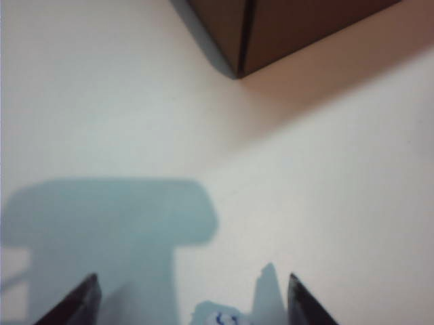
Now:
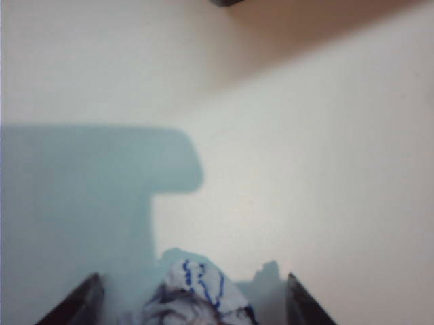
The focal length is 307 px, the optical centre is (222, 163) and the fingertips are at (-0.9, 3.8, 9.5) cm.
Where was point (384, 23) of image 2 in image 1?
[383, 78]
